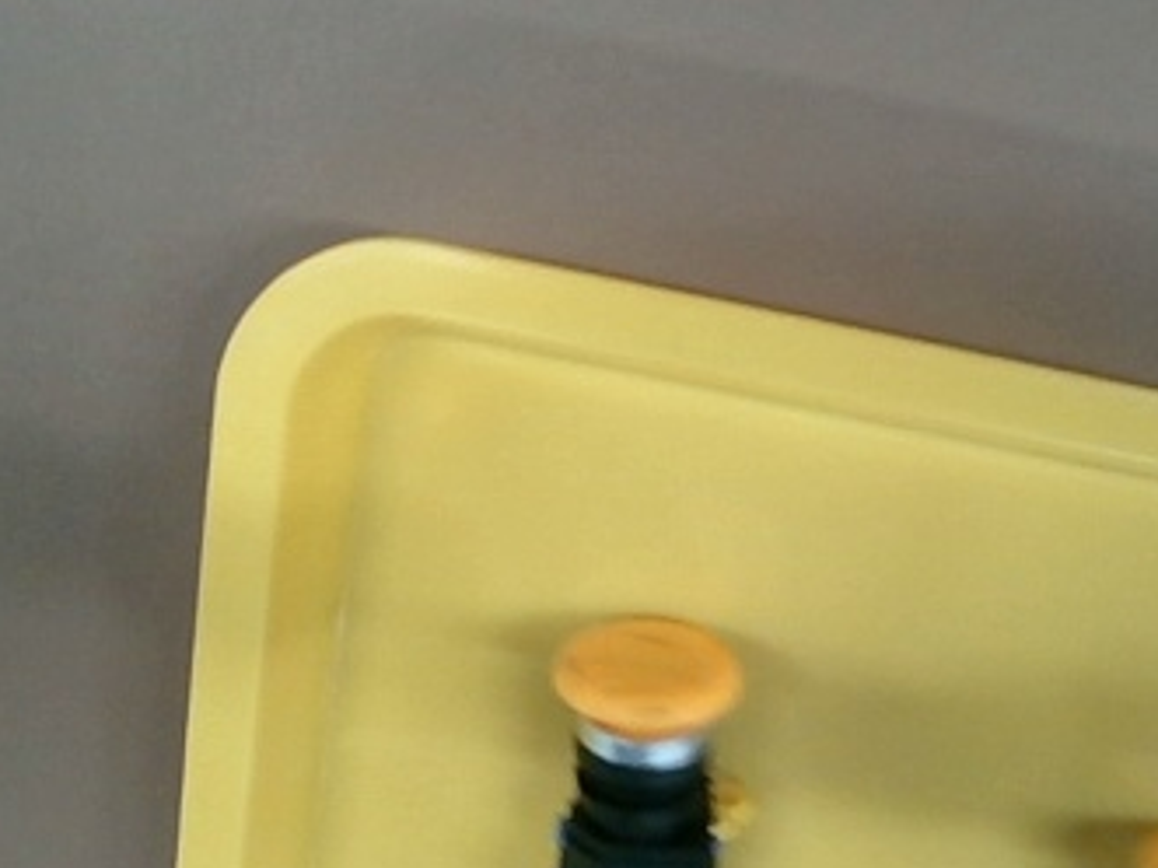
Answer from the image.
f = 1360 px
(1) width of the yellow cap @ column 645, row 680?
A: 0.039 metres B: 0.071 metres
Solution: A
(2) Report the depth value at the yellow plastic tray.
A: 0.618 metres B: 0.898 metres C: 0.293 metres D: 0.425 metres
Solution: C
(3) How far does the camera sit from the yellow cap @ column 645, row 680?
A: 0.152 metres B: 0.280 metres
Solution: B
